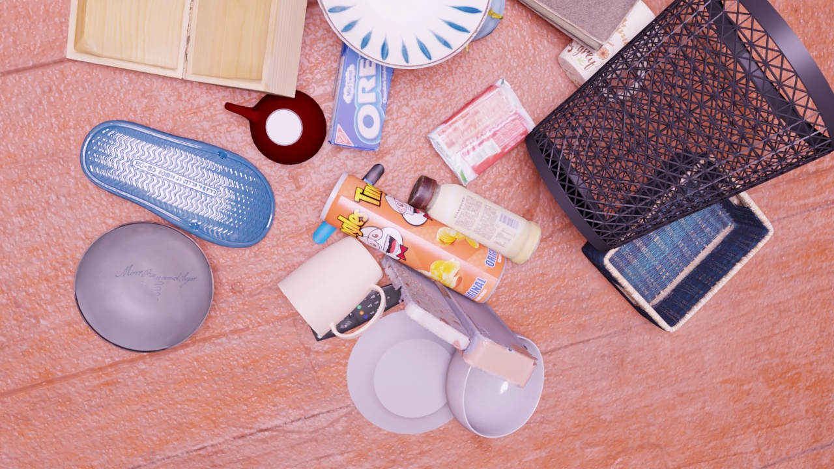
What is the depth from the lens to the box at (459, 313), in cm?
65.7
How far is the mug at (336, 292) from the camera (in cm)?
69.7
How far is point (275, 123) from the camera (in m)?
0.61
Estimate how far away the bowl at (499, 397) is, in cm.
75.4
